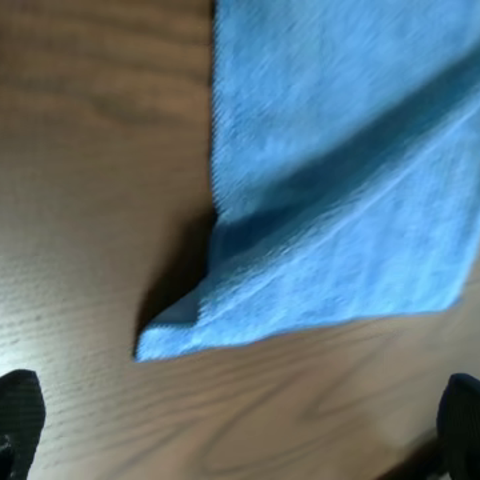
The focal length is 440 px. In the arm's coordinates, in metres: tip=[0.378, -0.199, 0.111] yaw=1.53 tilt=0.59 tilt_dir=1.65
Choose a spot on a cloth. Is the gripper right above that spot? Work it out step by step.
Cloth: pixel (380, 94)
Going straight down, the gripper lands at: (79, 228)
Error right in the image ≈ 0.173 m
Error up in the image ≈ 0.052 m
Image right, in the arm's axes = (cos(yaw), sin(yaw)) = (cos(1.53), sin(1.53)) = (0.041, 0.999)
Image up, in the arm's axes = (-sin(yaw), cos(yaw)) = (-0.999, 0.041)
Move = error right * image right + error up * image up = 0.173 * (0.041, 0.999) + 0.052 * (-0.999, 0.041) = (-0.045, 0.175) m
Goal = tip + move = (0.378, -0.199) + (-0.045, 0.175) = (0.333, -0.024) m
Distance to move = sqrt((-0.045)^2 + 0.175^2) = 0.181 m
Lined up (within 0.02 m)? 0.181 >= 0.02, so no
